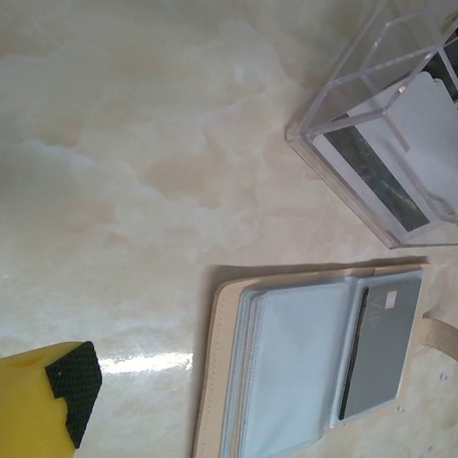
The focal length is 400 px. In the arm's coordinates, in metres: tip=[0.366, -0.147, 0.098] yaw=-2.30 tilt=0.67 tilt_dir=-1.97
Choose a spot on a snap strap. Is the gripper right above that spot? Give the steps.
Snap strap: at (455, 343)
Going straight down, the gripper lands at: (165, 264)
Error right in the image ≈ 0.184 m
Error up in the image ≈ -0.090 m
Image right, in the arm's axes = (cos(yaw), sin(yaw)) = (cos(-2.30), sin(-2.30)) = (-0.666, -0.746)
Image up, in the arm's axes = (-sin(yaw), cos(yaw)) = (0.746, -0.666)
Move = error right × image right + error up × image up = 0.184 × (-0.666, -0.746) + (-0.090) × (0.746, -0.666) = (-0.190, -0.077) m
Goal = tip + move = (0.366, -0.147) + (-0.190, -0.077) = (0.176, -0.224) m
Distance to move = √((-0.190)² + (-0.077)²) = 0.205 m
Lined up (within 0.02 m)? 0.205 ≥ 0.02, so no
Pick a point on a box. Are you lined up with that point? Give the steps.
Box: at (320, 147)
Going straight down, the gripper lands at: (165, 264)
Error right in the image ≈ 0.070 m
Error up in the image ≈ 0.044 m
Image right, in the arm's axes = (cos(yaw), sin(yaw)) = (cos(-2.30), sin(-2.30)) = (-0.666, -0.746)
Image up, in the arm's axes = (-sin(yaw), cos(yaw)) = (0.746, -0.666)
Move = error right × image right + error up × image up = 0.070 × (-0.666, -0.746) + 0.044 × (0.746, -0.666) = (-0.014, -0.082) m
Goal = tip + move = (0.366, -0.147) + (-0.014, -0.082) = (0.352, -0.229) m
Distance to move = √((-0.014)² + (-0.082)²) = 0.083 m
Lined up (within 0.02 m)? 0.083 ≥ 0.02, so no
